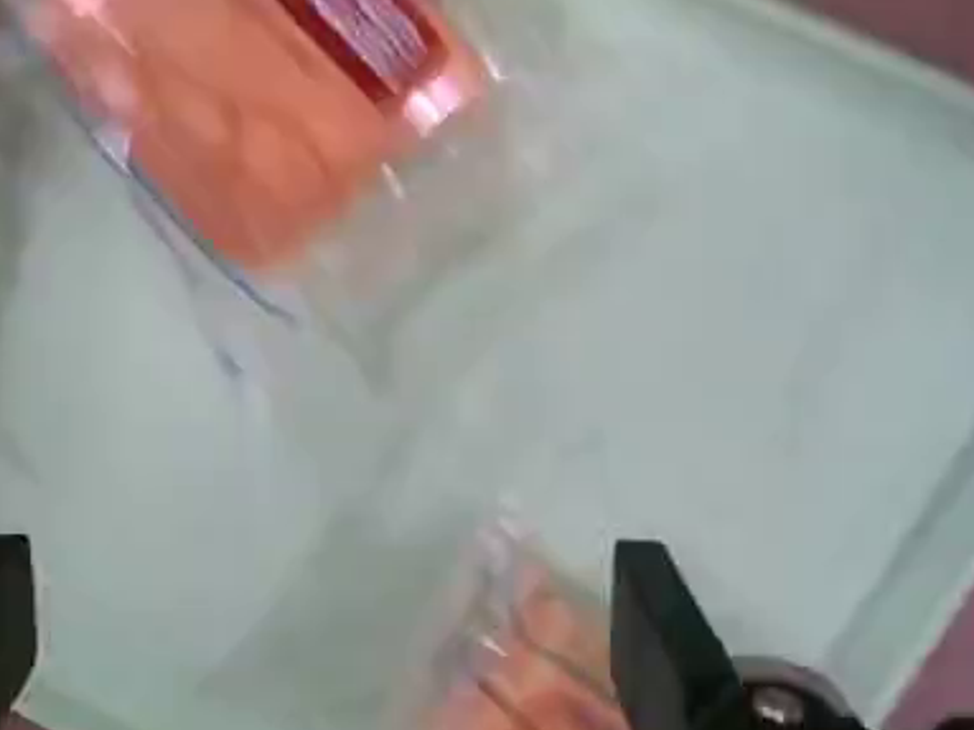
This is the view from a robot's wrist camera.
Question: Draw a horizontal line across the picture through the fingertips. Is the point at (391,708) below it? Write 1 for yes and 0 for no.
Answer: 1

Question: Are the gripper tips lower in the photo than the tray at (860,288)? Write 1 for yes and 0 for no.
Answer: 1

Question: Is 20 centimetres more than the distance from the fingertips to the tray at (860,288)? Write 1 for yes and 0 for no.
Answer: 1

